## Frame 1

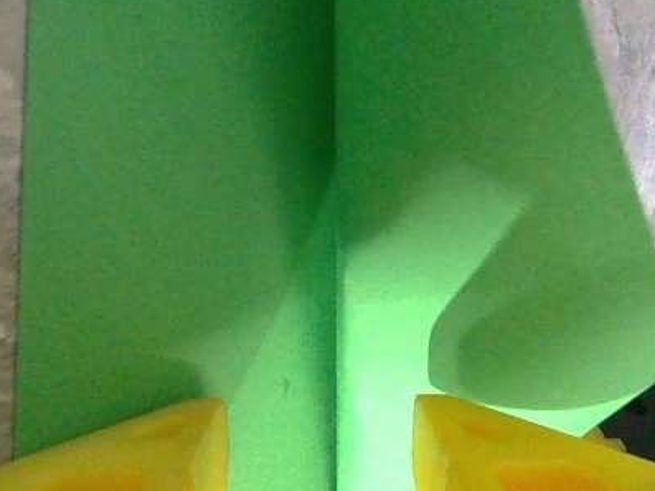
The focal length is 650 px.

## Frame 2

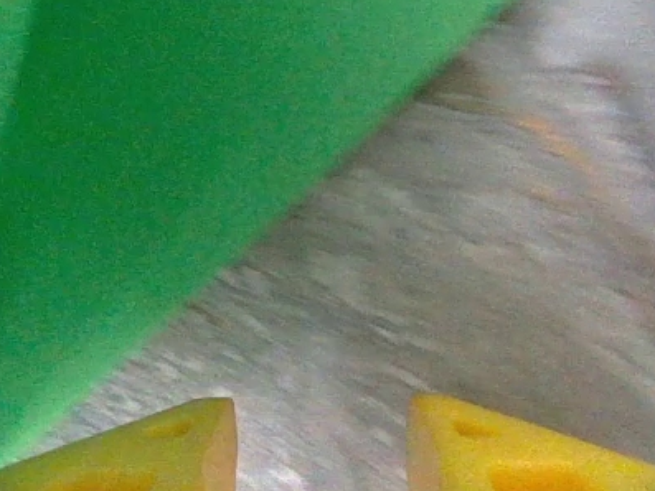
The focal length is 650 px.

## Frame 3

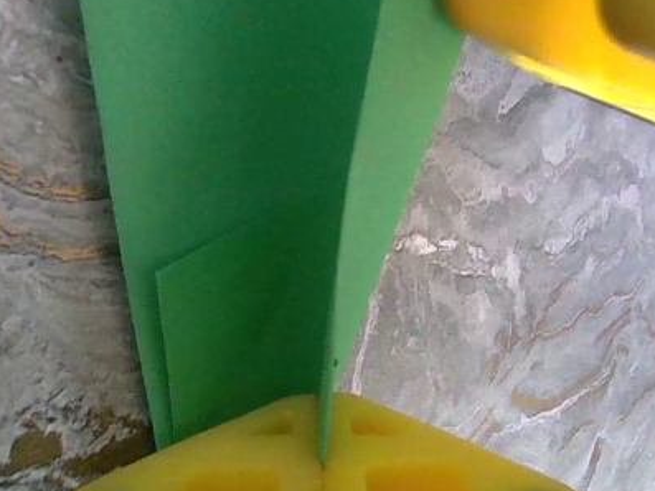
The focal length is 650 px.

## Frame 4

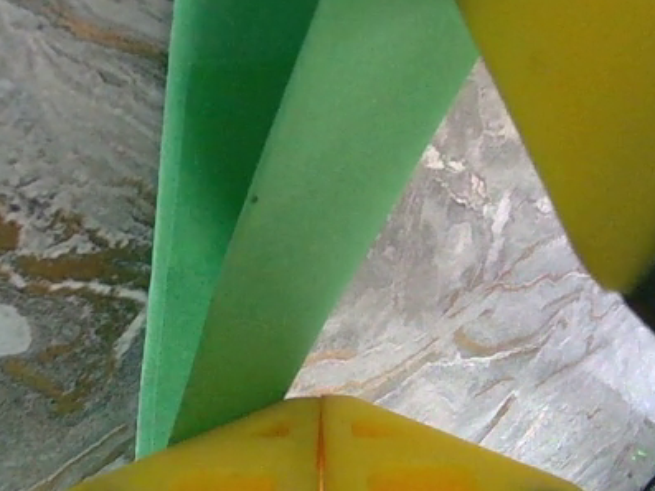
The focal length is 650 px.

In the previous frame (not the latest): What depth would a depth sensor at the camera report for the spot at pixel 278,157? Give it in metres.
In camera coordinates, the spot at pixel 278,157 has a depth of 0.080 meters.
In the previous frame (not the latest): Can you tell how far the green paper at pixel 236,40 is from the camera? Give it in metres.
The image puts the green paper at pixel 236,40 at a depth of 0.073 meters.
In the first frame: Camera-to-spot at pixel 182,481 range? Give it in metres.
The distance between the lens and the spot at pixel 182,481 is 0.068 meters.
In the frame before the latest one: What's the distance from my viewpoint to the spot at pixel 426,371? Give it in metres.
As far as I can tell, the spot at pixel 426,371 is 0.120 meters from the camera.
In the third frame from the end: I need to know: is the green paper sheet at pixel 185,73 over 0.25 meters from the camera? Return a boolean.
false
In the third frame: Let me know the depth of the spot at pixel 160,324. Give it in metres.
The camera depth at the spot at pixel 160,324 is 0.077 meters.
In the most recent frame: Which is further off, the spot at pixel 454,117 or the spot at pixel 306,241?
Depth comparison of the spot at pixel 454,117 and the spot at pixel 306,241: the farther is the spot at pixel 454,117.
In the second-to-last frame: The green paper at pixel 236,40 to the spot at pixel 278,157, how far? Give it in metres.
The estimated distance from the spot at pixel 278,157 to the green paper at pixel 236,40 is 0.015 meters.
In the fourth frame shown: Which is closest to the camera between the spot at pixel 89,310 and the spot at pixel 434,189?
Of the spot at pixel 89,310 and the spot at pixel 434,189, nearest the camera position is the spot at pixel 89,310.
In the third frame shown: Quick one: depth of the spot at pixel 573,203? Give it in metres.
The image puts the spot at pixel 573,203 at a depth of 0.153 meters.
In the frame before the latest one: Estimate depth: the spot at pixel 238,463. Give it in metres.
The spot at pixel 238,463 lies at roughly 0.072 meters from the camera.
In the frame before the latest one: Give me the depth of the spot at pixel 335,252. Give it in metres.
The spot at pixel 335,252 appears at a camera distance of 0.090 meters.
